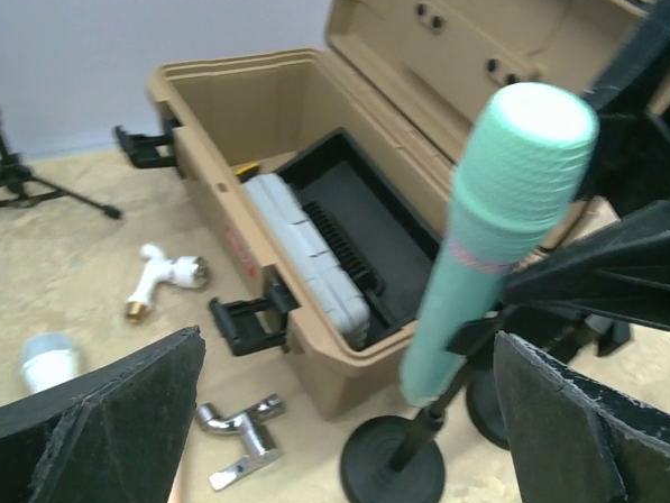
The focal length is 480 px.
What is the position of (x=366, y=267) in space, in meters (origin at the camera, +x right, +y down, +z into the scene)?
(0.036, 0.018, 0.539)

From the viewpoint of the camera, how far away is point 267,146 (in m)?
0.741

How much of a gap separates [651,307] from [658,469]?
0.536ft

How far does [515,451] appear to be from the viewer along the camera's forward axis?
0.120 m

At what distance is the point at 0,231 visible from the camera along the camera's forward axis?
0.614m

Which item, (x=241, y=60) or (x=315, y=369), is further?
(x=241, y=60)

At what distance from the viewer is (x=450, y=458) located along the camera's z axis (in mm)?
504

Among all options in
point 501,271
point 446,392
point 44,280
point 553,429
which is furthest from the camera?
point 44,280

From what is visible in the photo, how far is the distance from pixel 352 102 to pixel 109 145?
384mm

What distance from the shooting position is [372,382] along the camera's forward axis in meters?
0.460

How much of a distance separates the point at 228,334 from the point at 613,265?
295mm

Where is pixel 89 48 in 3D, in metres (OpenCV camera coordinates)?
(-0.317, -0.262, 0.653)

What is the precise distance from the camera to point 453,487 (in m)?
0.485

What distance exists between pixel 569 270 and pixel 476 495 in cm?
39.2

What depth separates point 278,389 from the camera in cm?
53.1

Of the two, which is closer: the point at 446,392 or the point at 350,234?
the point at 446,392

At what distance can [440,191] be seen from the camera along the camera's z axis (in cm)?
53.4

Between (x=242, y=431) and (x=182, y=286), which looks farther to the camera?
(x=182, y=286)

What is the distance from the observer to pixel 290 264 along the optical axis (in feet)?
1.388

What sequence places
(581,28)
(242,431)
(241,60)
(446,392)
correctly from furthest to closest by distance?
(241,60), (242,431), (581,28), (446,392)

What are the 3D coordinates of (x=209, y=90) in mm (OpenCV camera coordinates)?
(-157, -203, 625)

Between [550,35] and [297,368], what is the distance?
41.5 centimetres

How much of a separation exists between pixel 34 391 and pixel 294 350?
245 mm
